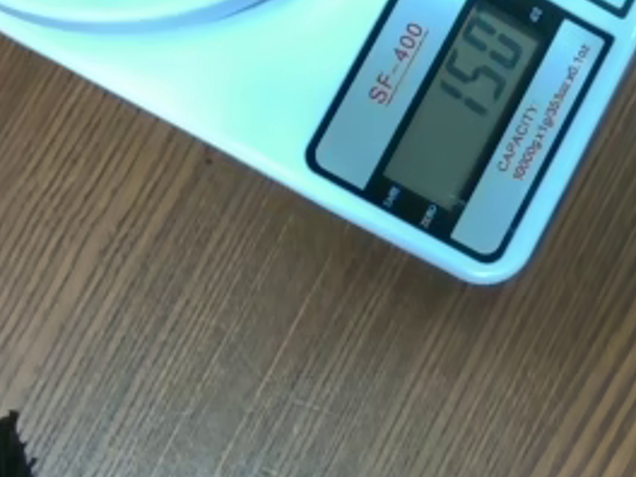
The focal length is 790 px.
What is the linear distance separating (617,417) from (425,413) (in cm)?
5.3

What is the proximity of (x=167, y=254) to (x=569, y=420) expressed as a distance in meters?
0.119

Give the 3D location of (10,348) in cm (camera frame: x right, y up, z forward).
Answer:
(-8.3, -3.0, 22.7)

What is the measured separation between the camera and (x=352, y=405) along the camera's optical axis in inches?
8.51

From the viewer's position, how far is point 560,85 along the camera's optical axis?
0.195m

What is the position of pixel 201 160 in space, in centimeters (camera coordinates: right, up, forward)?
(-3.2, 2.2, 22.3)

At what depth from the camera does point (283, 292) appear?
21.9 cm

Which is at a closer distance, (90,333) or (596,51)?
(596,51)

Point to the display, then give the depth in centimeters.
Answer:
(483, 83), 19.5 centimeters

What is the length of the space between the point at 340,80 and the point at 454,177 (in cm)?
3.7

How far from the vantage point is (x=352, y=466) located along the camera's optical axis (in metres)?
0.216

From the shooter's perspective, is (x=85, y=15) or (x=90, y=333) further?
(x=90, y=333)

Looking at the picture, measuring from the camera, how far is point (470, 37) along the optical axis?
0.194 metres

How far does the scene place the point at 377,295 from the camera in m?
0.216

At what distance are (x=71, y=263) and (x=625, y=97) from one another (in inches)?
6.35

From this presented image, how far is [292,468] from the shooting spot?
0.714ft

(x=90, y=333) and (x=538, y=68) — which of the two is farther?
(x=90, y=333)

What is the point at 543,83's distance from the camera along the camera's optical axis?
19.5 cm
